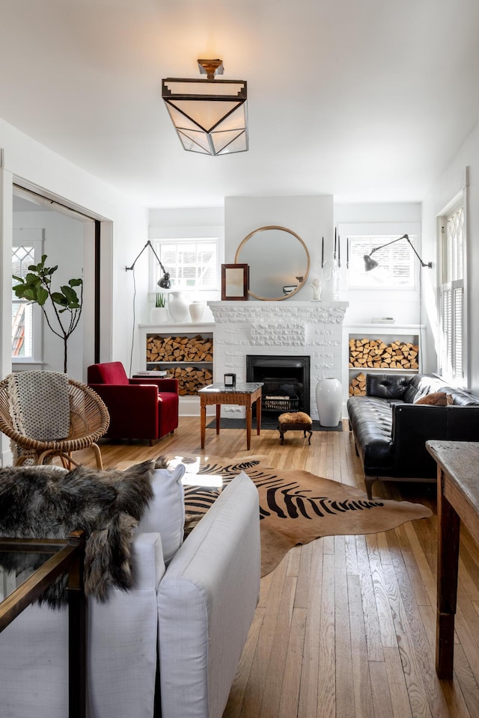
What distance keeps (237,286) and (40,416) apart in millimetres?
3947

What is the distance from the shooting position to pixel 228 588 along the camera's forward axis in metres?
1.48

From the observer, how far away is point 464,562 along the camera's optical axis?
9.27 feet

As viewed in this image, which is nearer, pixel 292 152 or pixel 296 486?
pixel 296 486

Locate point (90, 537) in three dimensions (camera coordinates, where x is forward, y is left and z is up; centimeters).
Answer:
(129, 34, -40)

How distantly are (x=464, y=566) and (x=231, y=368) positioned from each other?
497 cm

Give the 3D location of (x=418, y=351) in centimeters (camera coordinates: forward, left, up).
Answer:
(755, -235, 9)

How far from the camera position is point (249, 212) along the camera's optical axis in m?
7.52

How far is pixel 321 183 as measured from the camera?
22.2ft

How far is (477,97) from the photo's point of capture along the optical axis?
4.21 meters

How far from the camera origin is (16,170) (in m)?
4.82

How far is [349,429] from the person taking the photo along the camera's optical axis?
6.53 meters

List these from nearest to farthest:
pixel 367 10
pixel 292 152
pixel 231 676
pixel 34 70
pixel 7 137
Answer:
pixel 231 676 → pixel 367 10 → pixel 34 70 → pixel 7 137 → pixel 292 152

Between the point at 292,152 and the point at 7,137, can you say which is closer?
the point at 7,137

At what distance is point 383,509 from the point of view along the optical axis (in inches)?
142

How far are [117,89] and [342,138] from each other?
6.80ft

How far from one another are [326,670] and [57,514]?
3.79 ft

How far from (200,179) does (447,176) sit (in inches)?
105

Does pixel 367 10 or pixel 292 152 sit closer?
pixel 367 10

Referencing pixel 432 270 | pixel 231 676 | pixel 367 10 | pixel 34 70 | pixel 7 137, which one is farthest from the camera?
pixel 432 270

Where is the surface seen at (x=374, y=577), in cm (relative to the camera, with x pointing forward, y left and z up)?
(266, -63, -102)

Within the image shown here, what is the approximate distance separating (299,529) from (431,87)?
10.3ft

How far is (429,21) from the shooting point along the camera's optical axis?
3.13 m
